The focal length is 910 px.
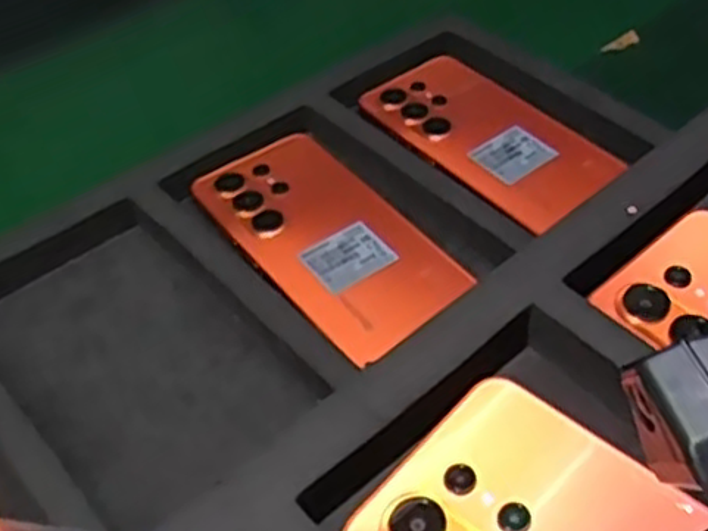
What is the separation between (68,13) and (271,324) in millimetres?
1777

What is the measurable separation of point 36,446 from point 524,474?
216 mm

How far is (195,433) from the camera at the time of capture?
41.1 cm

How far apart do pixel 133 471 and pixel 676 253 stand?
0.784ft

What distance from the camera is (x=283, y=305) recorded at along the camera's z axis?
0.44 metres

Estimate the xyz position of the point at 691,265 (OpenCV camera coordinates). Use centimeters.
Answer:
(12.4, 0.0, 32.4)

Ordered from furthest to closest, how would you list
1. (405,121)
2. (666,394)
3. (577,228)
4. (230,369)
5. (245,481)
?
(405,121) > (230,369) > (577,228) > (245,481) > (666,394)

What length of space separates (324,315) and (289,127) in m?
0.14

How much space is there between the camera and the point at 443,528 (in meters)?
0.26

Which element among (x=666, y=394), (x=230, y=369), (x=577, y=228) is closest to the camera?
(x=666, y=394)

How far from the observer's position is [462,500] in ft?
0.88

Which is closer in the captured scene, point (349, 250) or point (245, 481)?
point (245, 481)

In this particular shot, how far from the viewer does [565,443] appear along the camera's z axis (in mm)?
279

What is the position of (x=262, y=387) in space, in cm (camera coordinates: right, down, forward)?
(-4.0, 5.5, 42.3)

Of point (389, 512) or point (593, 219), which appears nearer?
point (389, 512)

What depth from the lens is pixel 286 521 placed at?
25.5cm

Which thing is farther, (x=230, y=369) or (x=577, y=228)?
(x=230, y=369)

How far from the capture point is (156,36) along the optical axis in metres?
2.05

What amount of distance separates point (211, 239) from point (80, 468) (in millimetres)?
131

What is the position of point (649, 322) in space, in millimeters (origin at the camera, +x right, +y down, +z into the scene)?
(103, 20, 308)

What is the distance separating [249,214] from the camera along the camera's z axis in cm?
49.1

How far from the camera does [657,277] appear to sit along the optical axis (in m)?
0.32

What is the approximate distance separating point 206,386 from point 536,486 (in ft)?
0.66
